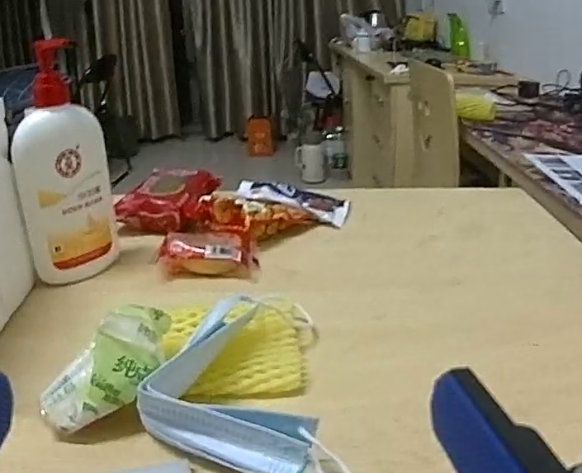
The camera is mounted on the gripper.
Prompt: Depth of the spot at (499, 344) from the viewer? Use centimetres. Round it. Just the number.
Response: 31

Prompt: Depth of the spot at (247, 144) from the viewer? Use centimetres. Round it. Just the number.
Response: 353

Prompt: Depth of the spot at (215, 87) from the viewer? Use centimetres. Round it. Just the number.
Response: 354

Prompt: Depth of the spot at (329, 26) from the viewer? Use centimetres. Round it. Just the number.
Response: 340

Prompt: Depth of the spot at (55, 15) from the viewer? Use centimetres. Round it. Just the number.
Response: 294

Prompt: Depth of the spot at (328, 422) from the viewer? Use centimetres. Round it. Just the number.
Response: 26

